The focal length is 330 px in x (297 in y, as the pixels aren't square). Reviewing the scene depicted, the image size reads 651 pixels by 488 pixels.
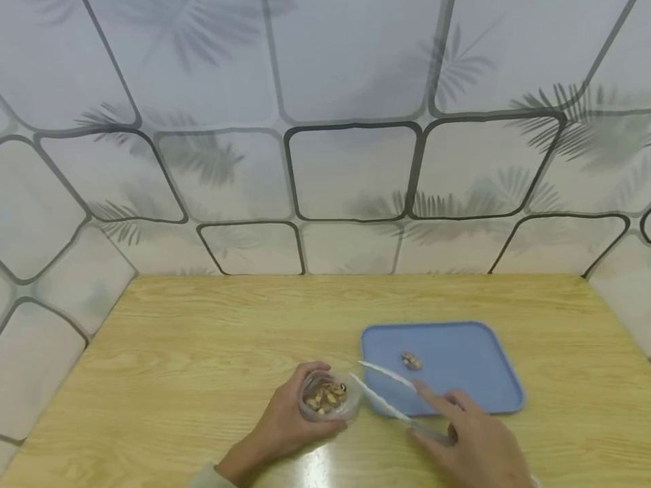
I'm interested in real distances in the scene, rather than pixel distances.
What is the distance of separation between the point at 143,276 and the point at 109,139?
0.362 m

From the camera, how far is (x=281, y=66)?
0.386 meters

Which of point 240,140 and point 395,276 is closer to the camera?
point 240,140

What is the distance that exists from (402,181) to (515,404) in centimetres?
40.8

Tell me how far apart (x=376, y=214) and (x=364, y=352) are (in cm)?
26.9

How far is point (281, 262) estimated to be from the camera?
27.38 inches

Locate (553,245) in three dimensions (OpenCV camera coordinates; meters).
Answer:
(0.433, 0.003, 0.638)

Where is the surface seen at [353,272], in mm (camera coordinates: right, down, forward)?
(60, 69, 721)

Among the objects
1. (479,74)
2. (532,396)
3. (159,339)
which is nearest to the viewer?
(479,74)

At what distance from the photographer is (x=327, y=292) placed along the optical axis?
2.266ft

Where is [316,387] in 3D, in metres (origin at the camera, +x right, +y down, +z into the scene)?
(-0.014, 0.250, 0.513)

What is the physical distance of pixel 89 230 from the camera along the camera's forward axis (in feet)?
1.948

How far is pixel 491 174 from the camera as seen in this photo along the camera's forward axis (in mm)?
516

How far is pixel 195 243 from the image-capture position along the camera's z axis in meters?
0.672

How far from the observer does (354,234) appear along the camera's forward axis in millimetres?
620

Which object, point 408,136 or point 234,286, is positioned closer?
point 408,136

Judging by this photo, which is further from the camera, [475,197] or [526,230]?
[526,230]

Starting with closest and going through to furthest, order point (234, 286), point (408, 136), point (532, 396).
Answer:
point (408, 136)
point (532, 396)
point (234, 286)

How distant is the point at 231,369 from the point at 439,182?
0.495m

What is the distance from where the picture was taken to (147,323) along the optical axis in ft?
2.090

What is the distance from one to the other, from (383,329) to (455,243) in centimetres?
22.8

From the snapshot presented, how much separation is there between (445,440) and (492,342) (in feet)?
0.797

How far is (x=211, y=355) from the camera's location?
59.0cm
